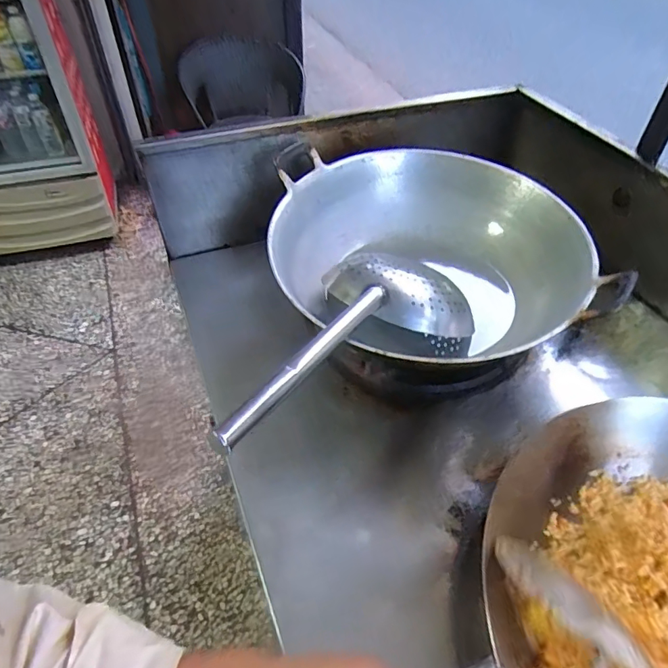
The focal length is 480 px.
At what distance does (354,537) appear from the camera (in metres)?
0.496

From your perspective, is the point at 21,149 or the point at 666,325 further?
the point at 21,149

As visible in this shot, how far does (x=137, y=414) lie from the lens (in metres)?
1.450

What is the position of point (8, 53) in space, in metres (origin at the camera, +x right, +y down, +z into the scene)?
(-0.949, -0.819, 1.410)

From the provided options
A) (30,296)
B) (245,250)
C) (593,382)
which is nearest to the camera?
(593,382)

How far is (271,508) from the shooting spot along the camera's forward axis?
50.5 centimetres

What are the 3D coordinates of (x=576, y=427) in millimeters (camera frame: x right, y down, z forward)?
(232, 90, 463)

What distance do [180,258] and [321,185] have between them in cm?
24.9

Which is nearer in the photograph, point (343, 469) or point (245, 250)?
point (343, 469)

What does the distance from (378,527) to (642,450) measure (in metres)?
0.272

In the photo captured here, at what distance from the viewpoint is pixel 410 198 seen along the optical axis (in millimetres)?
749

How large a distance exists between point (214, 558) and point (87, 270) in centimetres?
114.5

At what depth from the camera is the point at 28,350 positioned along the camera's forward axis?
1535mm

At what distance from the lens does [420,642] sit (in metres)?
0.425

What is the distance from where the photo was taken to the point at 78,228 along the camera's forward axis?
5.471ft

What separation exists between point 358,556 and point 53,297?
160.6 cm

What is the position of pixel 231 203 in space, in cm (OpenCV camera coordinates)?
(-16.2, -20.7, 76.5)

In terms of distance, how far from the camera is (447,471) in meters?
0.541

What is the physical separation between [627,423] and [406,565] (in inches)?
10.02

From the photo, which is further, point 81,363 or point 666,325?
point 81,363

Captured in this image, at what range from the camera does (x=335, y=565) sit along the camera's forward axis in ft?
1.565

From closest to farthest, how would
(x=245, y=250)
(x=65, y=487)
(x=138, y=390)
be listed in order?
(x=245, y=250) → (x=65, y=487) → (x=138, y=390)

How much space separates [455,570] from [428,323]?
25.8cm
